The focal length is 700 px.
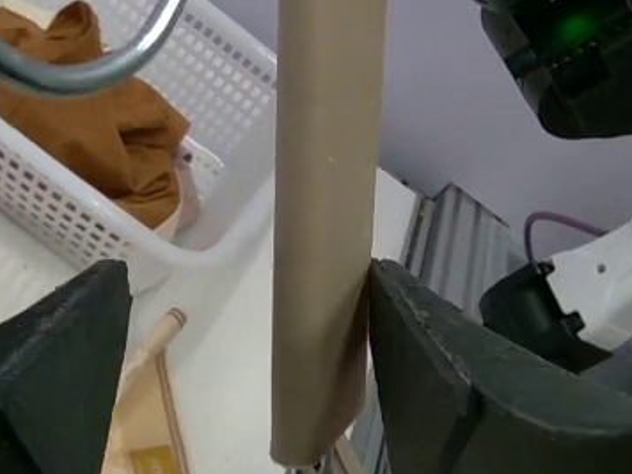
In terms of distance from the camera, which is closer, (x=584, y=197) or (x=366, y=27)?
(x=366, y=27)

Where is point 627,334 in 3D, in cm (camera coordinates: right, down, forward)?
(21.4, 6.6, 49.4)

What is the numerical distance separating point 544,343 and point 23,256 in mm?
360

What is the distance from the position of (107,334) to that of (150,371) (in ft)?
1.072

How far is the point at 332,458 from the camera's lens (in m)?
0.141

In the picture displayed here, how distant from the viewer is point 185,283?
1.693ft

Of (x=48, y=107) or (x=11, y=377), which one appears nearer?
(x=11, y=377)

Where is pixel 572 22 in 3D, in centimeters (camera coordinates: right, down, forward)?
(9.5, -7.9, 25.7)

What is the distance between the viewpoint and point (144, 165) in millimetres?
487

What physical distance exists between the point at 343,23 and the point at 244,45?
18.94 inches

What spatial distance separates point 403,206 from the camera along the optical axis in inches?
29.98

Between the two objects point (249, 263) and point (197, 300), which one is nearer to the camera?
point (197, 300)

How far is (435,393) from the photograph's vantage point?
0.294ft

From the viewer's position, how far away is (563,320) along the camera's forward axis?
492 millimetres

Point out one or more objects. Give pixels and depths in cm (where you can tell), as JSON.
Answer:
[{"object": "rust-brown underwear", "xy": [82, 94]}, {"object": "white basket", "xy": [55, 212], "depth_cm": 41.8}]

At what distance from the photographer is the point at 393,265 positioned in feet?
0.451

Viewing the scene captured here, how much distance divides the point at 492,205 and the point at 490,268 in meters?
0.097

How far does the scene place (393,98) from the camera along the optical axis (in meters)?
0.778
